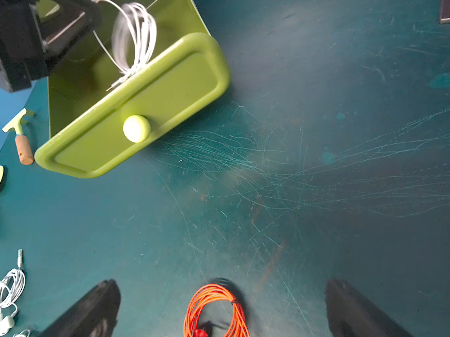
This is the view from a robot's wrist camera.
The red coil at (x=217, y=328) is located 14 cm from the end effector's fingertips.
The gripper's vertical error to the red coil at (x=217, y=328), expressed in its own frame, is 13 cm down.
